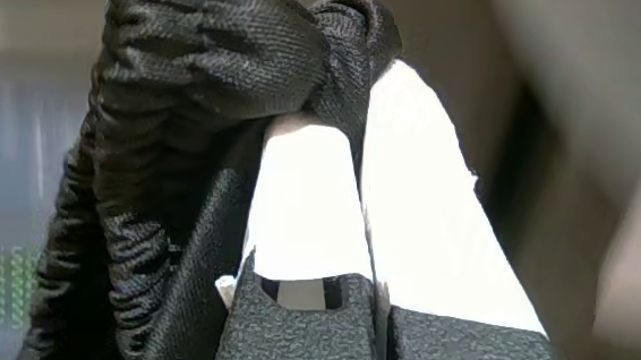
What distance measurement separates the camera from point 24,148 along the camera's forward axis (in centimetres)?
42.6

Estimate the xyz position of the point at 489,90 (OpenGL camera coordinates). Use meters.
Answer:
(0.100, 0.055, -0.445)

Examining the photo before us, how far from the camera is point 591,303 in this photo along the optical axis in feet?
1.691

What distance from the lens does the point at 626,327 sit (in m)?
0.524

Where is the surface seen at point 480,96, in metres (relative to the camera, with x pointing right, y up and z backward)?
(0.095, 0.051, -0.446)

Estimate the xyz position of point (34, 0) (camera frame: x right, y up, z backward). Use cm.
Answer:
(-15.8, 9.9, -39.4)

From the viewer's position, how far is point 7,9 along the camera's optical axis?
0.390m

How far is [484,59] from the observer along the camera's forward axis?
432 millimetres

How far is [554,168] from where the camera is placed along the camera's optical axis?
0.469m

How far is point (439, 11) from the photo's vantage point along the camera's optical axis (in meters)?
0.412

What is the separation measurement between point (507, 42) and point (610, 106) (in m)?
0.075

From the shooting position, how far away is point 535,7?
0.416 metres

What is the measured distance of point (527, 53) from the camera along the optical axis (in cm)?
43.2
